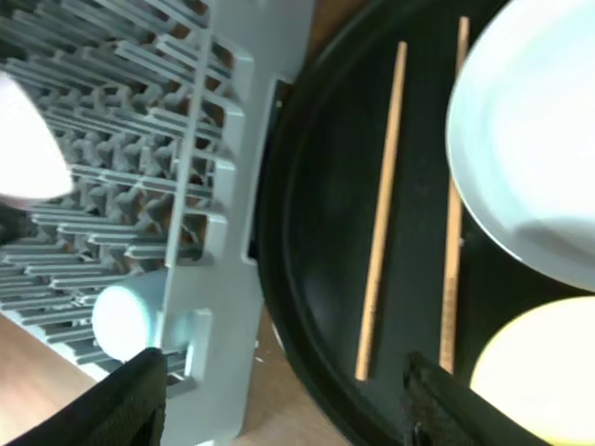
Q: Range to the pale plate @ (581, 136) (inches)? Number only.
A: 9.1
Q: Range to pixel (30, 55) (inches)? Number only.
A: 21.2
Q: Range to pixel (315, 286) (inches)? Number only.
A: 12.5
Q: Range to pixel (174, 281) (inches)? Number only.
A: 10.6
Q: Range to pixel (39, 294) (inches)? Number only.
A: 19.7
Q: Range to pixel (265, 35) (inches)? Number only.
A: 11.7
